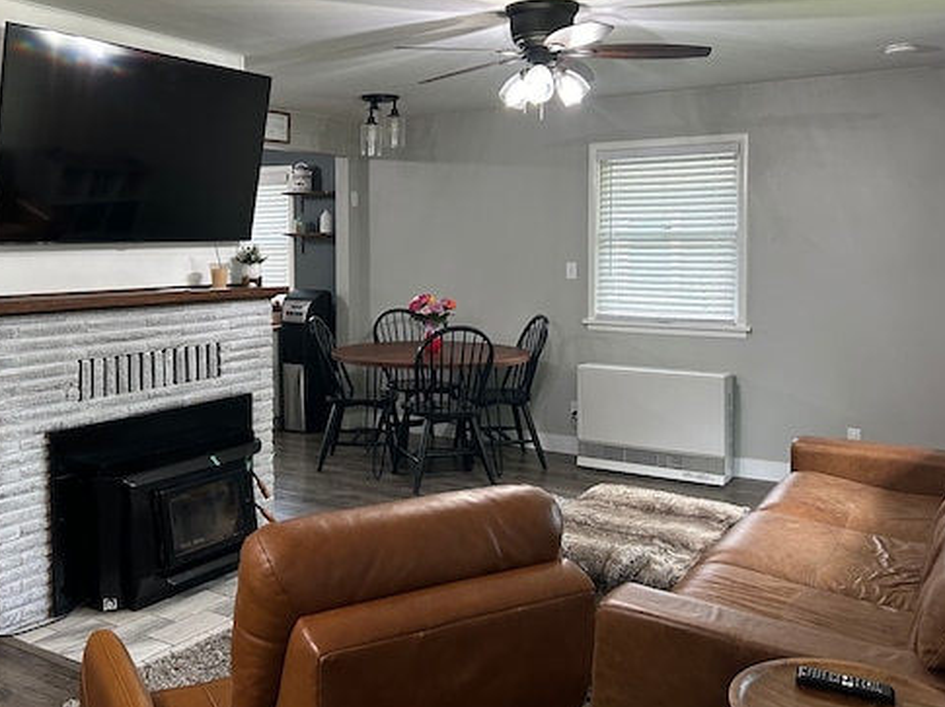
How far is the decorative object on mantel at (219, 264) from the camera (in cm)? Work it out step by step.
Edge pixels: (219, 245), (219, 289)
Physical size ≈ 20.3 cm
Apparent size = 289 - 245 = 44 px
Focal length ≈ 900 px
Distance from the camera = focal length · physical size / apparent size = 900 · 20.3 / 44 = 415.2 cm
